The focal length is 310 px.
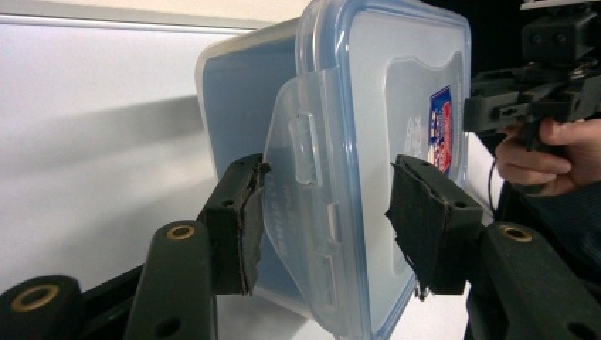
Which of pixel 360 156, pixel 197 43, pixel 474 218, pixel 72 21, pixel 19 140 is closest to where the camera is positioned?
pixel 474 218

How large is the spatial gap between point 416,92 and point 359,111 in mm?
78

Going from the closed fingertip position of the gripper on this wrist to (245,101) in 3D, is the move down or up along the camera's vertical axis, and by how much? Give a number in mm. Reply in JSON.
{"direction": "up", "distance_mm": 35}

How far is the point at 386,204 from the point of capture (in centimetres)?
12.0

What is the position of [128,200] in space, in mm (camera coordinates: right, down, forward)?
(-78, 14, 139)

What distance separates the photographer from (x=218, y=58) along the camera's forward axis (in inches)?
5.01

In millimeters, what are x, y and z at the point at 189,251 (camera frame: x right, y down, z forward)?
(-23, 17, 63)

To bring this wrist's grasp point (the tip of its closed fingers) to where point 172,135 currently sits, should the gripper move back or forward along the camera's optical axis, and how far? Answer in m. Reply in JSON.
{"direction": "forward", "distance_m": 0.057}

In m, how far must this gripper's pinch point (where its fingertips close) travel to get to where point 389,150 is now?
0.030

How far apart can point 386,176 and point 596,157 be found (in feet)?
0.810

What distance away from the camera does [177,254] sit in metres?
0.062

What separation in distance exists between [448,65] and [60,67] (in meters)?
0.219

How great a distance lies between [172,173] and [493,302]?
14.5cm

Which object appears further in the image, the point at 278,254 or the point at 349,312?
the point at 278,254

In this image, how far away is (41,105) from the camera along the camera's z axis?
5.43 inches

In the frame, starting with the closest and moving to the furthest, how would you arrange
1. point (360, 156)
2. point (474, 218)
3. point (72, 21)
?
point (474, 218)
point (360, 156)
point (72, 21)

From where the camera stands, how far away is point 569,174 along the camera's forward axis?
272 mm

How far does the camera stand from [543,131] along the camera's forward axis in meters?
0.229

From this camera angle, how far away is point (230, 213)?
0.074 m

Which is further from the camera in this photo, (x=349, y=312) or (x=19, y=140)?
(x=19, y=140)

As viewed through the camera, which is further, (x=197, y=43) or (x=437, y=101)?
(x=197, y=43)

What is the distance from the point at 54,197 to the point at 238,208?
9.7 cm

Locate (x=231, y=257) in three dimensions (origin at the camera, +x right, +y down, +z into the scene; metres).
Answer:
(-0.017, 0.021, 0.076)

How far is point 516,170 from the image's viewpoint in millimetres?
270

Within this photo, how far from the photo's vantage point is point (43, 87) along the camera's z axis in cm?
14.2

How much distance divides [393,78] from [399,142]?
30 mm

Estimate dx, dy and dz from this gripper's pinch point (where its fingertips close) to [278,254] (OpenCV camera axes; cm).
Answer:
(-1.9, 2.7, 1.4)
